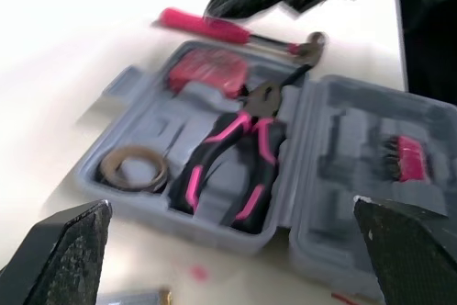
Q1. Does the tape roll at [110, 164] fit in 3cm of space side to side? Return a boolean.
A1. False

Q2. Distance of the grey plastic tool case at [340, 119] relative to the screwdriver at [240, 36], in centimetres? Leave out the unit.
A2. 15.1

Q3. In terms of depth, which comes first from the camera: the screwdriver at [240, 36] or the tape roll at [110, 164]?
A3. tape roll

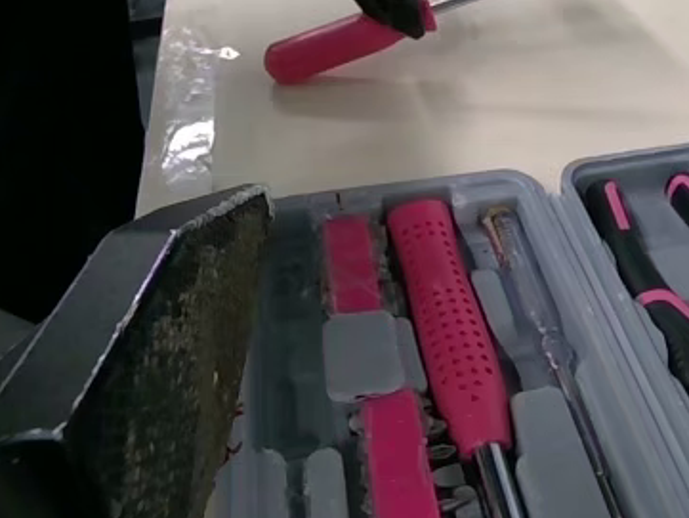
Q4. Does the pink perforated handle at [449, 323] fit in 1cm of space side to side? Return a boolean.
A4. False

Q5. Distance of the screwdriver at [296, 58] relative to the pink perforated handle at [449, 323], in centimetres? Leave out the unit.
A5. 17.3

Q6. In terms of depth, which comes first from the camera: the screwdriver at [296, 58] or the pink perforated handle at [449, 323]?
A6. pink perforated handle

